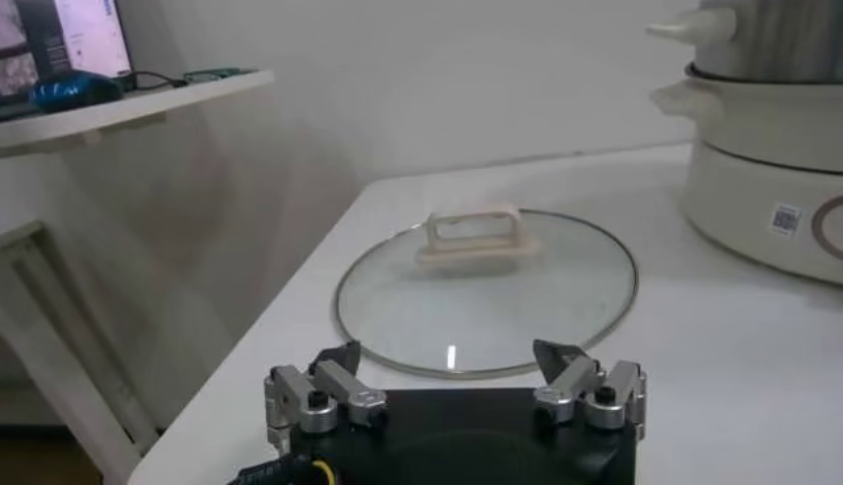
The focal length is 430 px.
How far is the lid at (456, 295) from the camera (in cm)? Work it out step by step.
True size ≈ 27.2 cm
Endpoints: (335, 310), (637, 275)
Size in pixels = √((637 − 335)² + (310 − 275)²) = 304 px
Depth = focal length × true size / size in pixels = 430 × 27.2 / 304 = 38.5 cm
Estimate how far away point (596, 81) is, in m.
0.651
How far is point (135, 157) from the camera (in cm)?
83.3
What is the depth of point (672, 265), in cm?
38.4
